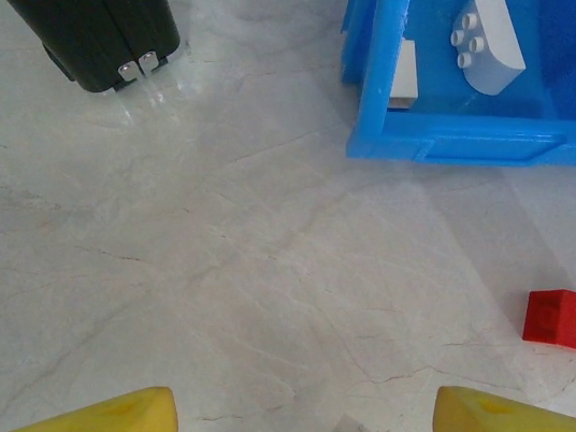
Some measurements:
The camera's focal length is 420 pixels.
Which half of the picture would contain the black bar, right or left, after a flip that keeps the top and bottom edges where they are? right
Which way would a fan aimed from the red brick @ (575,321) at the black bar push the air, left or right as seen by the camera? left
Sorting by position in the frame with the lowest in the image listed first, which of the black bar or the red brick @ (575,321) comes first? the red brick
